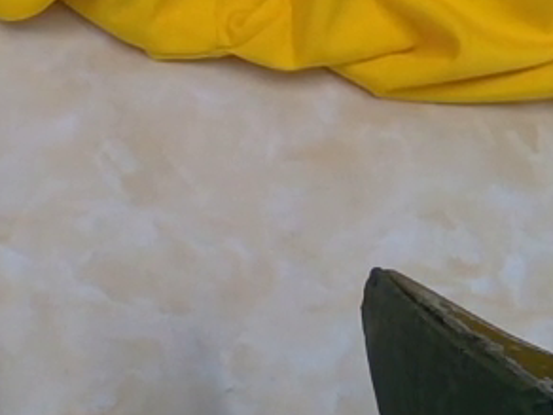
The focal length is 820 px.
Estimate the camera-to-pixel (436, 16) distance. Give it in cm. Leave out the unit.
28.4
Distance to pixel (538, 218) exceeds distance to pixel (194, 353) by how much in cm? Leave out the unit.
5.6
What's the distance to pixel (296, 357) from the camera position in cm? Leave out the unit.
23.6
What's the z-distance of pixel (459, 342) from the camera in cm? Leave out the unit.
11.6
